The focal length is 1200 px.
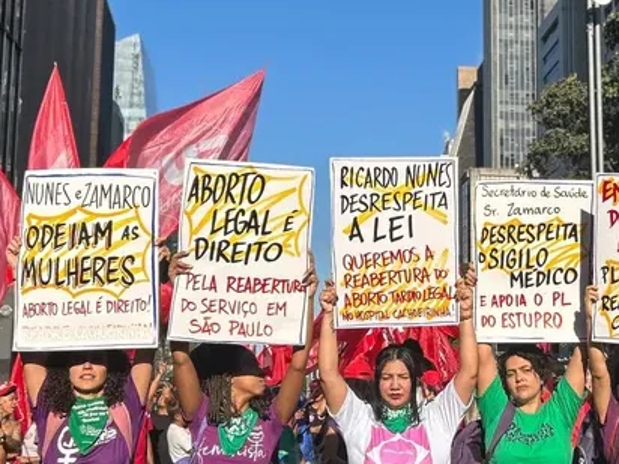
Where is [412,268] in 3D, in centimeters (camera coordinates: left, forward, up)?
(-55, 631, -19)

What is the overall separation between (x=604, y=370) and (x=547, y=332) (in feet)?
1.45

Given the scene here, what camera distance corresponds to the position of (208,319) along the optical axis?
6051 mm

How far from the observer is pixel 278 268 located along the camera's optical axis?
6.14 metres

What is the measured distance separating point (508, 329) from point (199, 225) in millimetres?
1718

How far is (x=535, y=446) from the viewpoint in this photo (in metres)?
5.61

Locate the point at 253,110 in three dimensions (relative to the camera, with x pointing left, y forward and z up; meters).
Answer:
(0.49, 10.47, 1.06)

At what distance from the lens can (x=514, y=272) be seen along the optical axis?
640 cm

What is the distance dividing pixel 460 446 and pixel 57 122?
5457 mm

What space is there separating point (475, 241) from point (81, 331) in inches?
85.0

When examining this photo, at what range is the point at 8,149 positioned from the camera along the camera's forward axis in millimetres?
37736

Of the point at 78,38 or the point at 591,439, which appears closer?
the point at 591,439

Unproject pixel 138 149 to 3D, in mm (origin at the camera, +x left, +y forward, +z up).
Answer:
(1493, 10586, 725)

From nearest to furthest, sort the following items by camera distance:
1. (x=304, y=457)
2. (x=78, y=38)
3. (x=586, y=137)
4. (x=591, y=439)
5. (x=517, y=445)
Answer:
(x=517, y=445) → (x=591, y=439) → (x=304, y=457) → (x=586, y=137) → (x=78, y=38)

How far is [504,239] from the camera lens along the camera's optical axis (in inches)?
255

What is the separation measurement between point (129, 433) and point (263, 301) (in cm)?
101

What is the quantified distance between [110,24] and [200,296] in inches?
2781

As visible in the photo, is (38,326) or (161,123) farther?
(161,123)

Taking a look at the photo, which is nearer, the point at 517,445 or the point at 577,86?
the point at 517,445

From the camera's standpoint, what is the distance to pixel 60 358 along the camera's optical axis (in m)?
5.89

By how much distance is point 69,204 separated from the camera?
6.08 m

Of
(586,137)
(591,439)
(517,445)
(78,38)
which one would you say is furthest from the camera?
(78,38)

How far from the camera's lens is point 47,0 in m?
44.2
